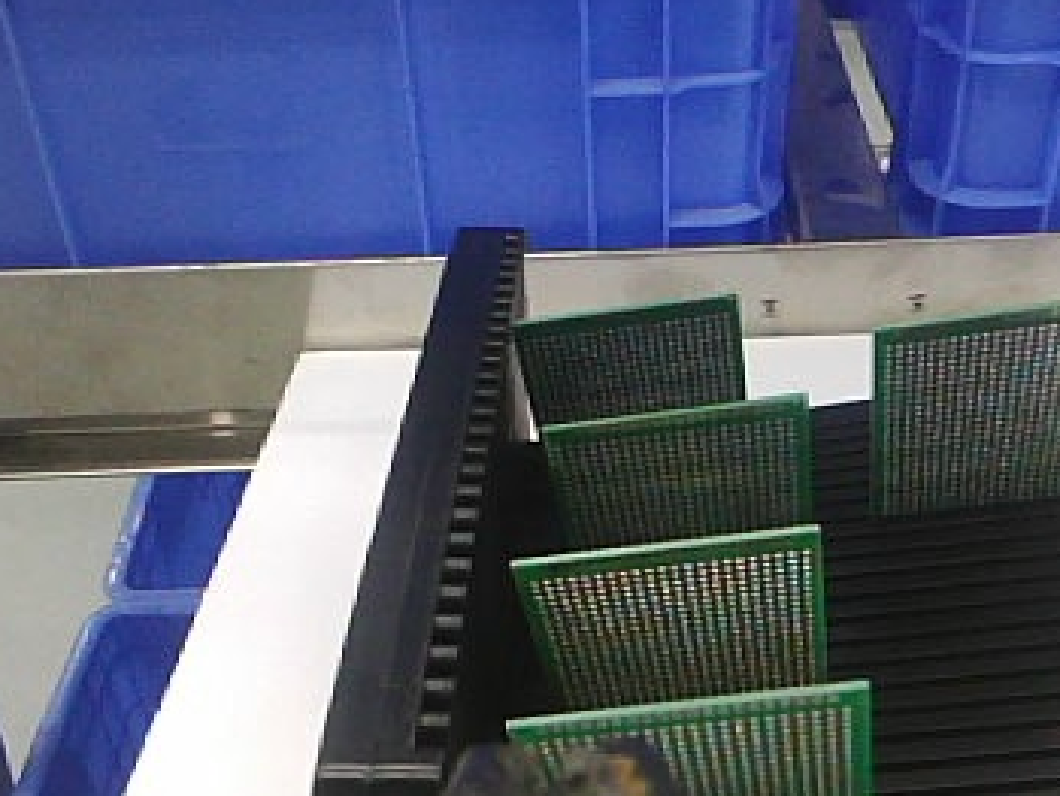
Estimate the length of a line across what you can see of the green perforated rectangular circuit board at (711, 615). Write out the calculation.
True size ≈ 5.9 cm
Opposite edges: (533, 637), (821, 603)
Size in the image = √((821 − 533)² + (637 − 603)²) = 290 px
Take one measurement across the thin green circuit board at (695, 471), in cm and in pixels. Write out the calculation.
True size ≈ 6.0 cm
Opposite edges: (554, 488), (810, 458)
Size in the image = √((810 − 554)² + (488 − 458)²) = 258 px
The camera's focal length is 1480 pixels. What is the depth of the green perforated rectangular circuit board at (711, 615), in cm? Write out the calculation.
Depth = focal length × true size / size in the image = 1480 × 5.9 / 290 = 30.1 cm
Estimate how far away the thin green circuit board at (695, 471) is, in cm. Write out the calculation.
Depth = focal length × true size / size in the image = 1480 × 6.0 / 258 = 34.4 cm
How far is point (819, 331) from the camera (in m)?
0.59
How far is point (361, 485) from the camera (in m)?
0.50
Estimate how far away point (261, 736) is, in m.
0.39
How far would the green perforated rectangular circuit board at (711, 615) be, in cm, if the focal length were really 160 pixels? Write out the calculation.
Depth = focal length × true size / size in the image = 160 × 5.9 / 290 = 3.3 cm
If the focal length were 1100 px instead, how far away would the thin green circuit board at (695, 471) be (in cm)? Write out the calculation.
Depth = focal length × true size / size in the image = 1100 × 6.0 / 258 = 25.6 cm
